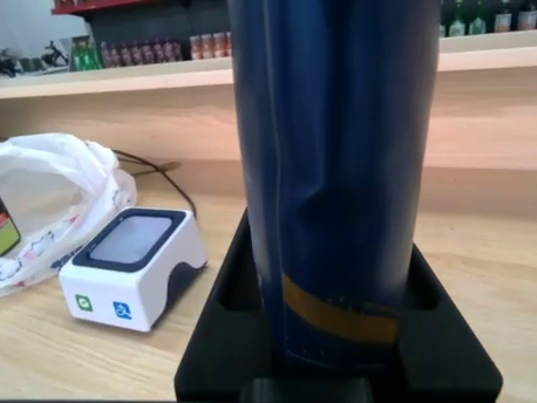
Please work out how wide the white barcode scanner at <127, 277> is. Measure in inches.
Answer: ~5 inches.
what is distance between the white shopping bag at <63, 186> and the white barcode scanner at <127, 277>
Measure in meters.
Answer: ~0.38 meters.
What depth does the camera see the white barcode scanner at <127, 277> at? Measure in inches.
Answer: ~13 inches.
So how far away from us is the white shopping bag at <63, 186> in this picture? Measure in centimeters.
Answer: ~62 centimeters.
